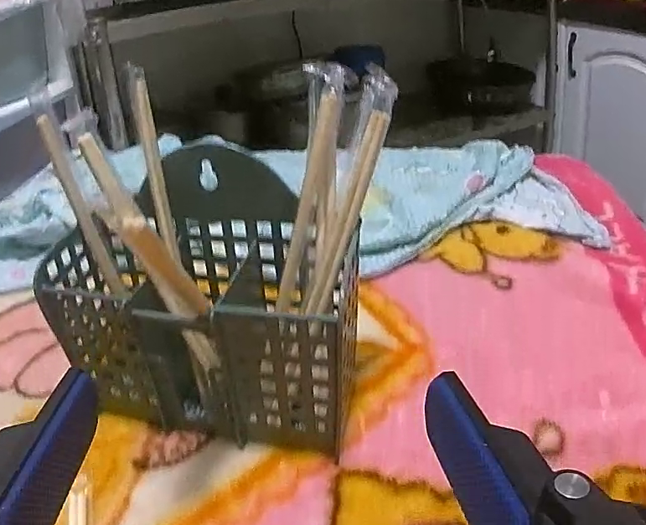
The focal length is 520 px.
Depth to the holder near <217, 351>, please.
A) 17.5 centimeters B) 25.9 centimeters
B) 25.9 centimeters

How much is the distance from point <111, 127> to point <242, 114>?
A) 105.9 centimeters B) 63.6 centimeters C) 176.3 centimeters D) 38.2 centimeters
D) 38.2 centimeters

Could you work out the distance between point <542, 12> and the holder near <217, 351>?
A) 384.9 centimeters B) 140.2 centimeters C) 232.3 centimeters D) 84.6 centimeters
B) 140.2 centimeters

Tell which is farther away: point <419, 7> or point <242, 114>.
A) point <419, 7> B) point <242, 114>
A) point <419, 7>

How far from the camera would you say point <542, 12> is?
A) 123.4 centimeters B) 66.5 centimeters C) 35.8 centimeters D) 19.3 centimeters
A) 123.4 centimeters

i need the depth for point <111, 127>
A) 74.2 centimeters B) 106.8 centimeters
A) 74.2 centimeters

